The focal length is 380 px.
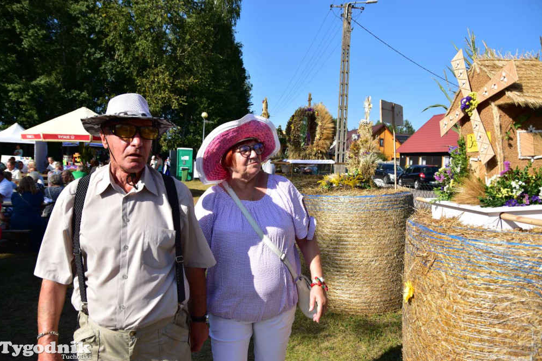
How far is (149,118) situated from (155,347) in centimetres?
102

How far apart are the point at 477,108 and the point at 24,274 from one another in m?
5.86

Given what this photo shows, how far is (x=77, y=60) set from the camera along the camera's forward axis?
75.9 ft

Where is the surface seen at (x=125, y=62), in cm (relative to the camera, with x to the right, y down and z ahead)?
(-849, -690, 2196)

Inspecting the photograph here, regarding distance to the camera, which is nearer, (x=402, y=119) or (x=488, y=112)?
(x=488, y=112)

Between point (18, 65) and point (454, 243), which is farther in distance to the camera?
point (18, 65)

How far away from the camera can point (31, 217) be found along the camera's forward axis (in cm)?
614

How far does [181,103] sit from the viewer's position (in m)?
21.6

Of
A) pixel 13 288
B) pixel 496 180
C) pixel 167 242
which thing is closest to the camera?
pixel 167 242

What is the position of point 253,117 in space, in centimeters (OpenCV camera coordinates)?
(-11, -39, 234)

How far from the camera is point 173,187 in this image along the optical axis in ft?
5.84

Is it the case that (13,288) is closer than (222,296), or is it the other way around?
(222,296)

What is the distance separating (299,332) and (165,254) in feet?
7.99

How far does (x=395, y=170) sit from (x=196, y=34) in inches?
750

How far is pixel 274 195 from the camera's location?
86.6 inches

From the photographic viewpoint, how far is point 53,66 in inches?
856

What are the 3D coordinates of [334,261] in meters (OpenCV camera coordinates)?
(0.67, 0.85, 3.95)

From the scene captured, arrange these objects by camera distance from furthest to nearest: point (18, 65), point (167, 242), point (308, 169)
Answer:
1. point (18, 65)
2. point (308, 169)
3. point (167, 242)

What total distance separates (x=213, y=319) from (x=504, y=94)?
8.96ft

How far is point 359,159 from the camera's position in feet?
14.1

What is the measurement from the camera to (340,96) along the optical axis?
17703mm

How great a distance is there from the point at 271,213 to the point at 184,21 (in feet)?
70.2

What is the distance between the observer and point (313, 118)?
23.0 ft
